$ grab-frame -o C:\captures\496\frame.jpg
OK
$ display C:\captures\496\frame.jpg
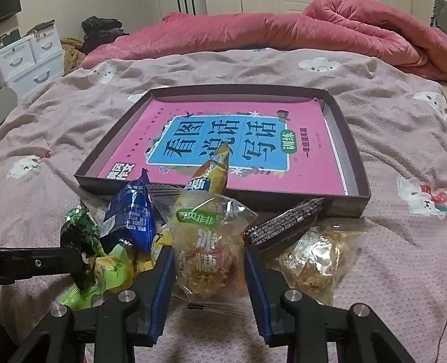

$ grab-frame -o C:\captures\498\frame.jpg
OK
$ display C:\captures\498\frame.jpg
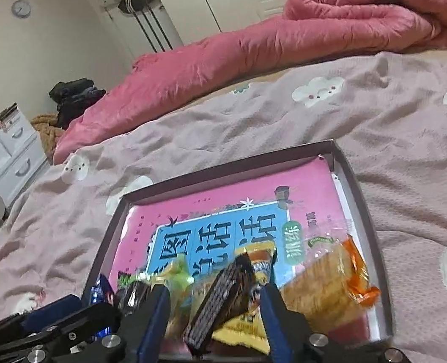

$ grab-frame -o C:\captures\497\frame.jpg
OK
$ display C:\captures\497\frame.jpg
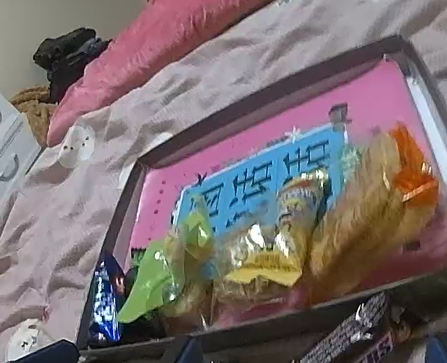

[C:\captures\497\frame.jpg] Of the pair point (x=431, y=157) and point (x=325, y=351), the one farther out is point (x=431, y=157).
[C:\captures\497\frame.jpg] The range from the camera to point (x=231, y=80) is 46.7 cm.
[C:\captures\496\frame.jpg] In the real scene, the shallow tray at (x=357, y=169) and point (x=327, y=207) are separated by 6.2 cm, point to point.
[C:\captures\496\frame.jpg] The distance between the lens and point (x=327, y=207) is 18.3 cm.
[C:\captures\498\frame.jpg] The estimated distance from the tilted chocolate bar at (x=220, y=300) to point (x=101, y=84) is 300.1 cm.
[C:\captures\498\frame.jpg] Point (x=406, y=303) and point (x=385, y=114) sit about 24.9 cm from each other.
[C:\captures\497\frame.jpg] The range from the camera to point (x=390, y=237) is 14.6 cm.
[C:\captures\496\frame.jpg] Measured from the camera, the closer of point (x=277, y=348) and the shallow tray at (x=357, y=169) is point (x=277, y=348).
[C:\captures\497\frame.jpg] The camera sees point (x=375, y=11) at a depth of 34.7 cm.
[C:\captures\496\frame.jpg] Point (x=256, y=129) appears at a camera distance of 30.2 cm.
